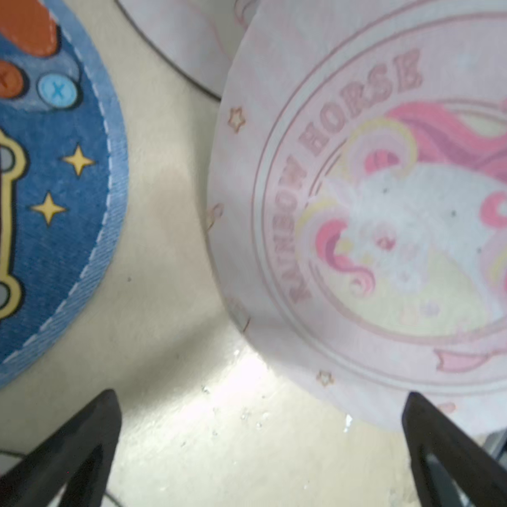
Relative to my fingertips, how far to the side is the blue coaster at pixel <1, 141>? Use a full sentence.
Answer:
Lining my fingers up with the blue coaster at pixel <1, 141> takes a sideways move of 9.5 centimetres left.
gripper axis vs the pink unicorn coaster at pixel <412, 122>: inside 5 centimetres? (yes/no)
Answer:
no
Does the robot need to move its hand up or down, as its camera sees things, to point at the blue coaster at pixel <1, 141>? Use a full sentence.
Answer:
In the wrist camera image, pointing straight at the blue coaster at pixel <1, 141> requires the gripper to move up.
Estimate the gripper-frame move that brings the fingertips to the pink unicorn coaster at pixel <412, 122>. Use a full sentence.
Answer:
The fingertips will meet the pink unicorn coaster at pixel <412, 122> after a gripper-frame move of 4.7 centimetres right, 8.0 centimetres up and 3.8 centimetres forward.
